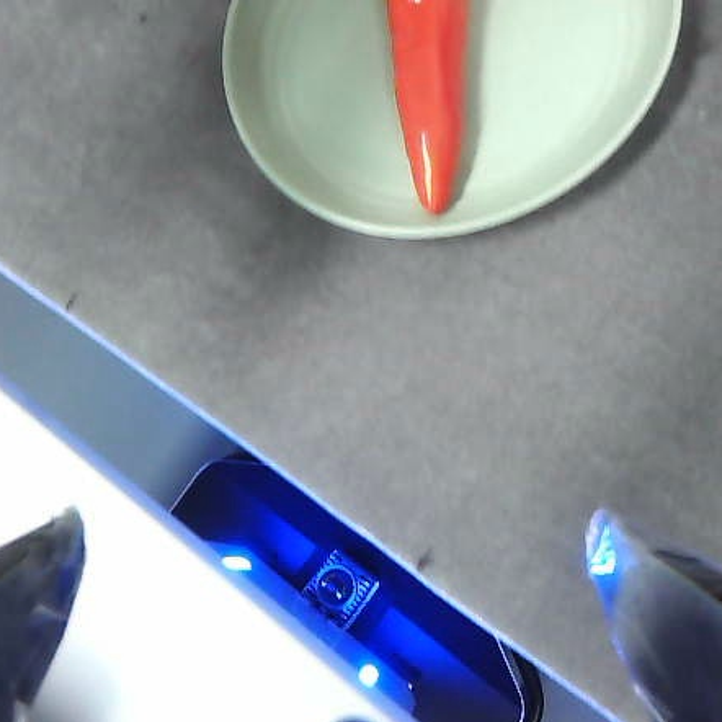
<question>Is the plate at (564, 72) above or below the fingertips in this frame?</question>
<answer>above</answer>
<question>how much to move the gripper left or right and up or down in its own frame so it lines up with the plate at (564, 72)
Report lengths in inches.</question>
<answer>3.8in to the right, then 3.3in up</answer>
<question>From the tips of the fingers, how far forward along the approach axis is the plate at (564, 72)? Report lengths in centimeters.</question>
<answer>23.7cm</answer>
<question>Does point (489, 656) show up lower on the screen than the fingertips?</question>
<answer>yes</answer>
